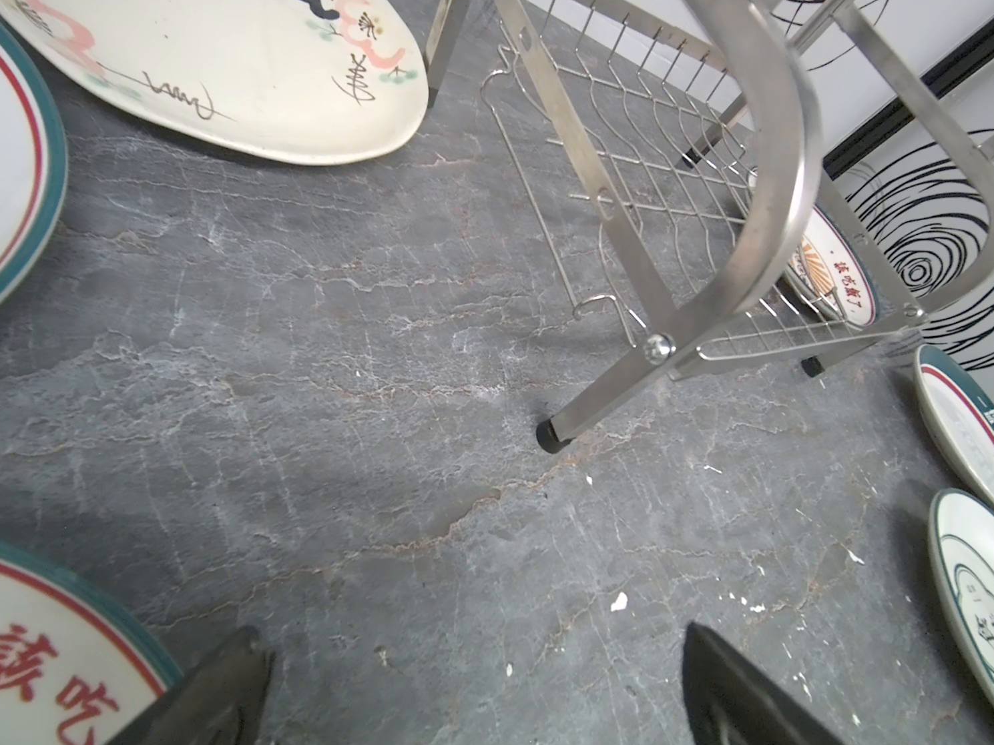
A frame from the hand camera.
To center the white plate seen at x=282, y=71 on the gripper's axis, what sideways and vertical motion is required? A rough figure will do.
100 millimeters to the left, 123 millimeters up.
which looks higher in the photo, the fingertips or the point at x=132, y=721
The fingertips.
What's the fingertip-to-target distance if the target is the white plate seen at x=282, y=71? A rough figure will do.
274 millimeters.
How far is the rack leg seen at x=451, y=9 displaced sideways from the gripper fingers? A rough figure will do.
10 millimeters to the left.
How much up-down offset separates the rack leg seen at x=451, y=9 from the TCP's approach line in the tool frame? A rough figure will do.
153 millimeters up.
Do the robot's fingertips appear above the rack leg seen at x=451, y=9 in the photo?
No.
